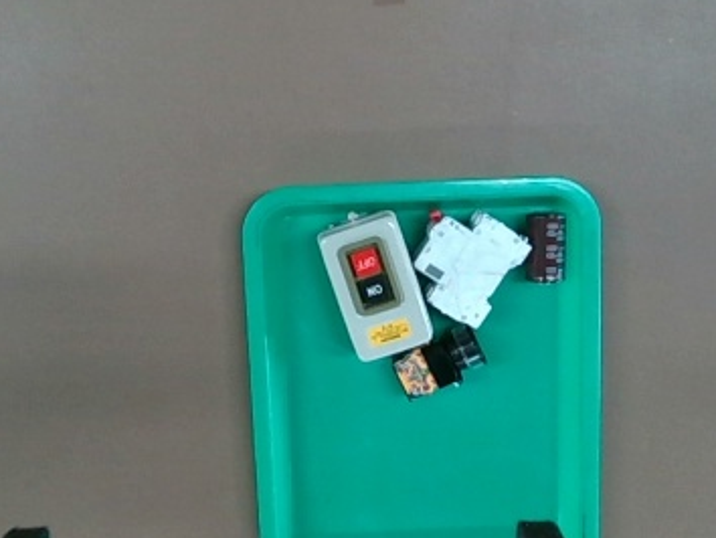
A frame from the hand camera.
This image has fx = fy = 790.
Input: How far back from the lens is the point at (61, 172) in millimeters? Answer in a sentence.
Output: The camera is 587 millimeters from the point at (61, 172).
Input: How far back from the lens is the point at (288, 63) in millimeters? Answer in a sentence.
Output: The camera is 576 millimeters from the point at (288, 63).
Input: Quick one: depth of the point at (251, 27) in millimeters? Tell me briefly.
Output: Maybe 570 millimeters.
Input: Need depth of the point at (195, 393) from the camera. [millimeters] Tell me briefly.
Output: Looks like 620 millimeters.
